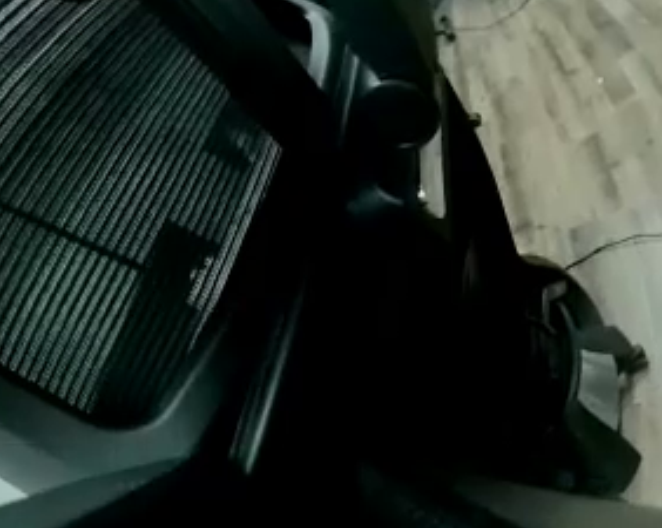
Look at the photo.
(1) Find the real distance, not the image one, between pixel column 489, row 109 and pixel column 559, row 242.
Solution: 86 centimetres
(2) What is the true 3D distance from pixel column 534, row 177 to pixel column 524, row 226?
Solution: 21 centimetres
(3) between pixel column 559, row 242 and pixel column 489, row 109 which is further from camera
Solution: Pixel column 489, row 109
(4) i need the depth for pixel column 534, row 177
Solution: 127 centimetres
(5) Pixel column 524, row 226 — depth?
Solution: 121 centimetres
